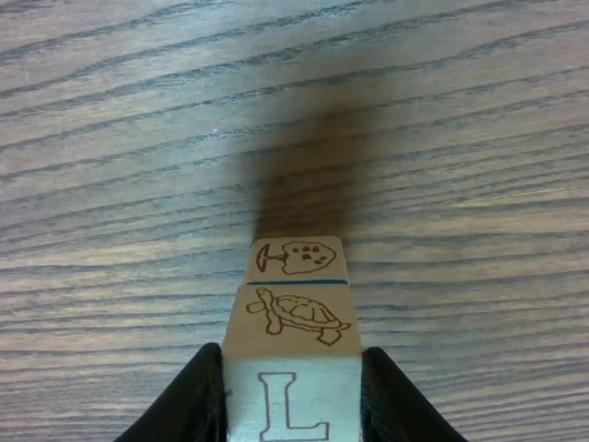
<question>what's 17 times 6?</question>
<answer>102</answer>
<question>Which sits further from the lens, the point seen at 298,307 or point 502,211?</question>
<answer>point 502,211</answer>
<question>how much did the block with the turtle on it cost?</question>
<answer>Can't tell the price from a photo.</answer>
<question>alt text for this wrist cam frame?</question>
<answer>A gripper holds wooden blocks engraved with pictures and a letter above a wood-grain surface.</answer>
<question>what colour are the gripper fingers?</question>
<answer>Black</answer>
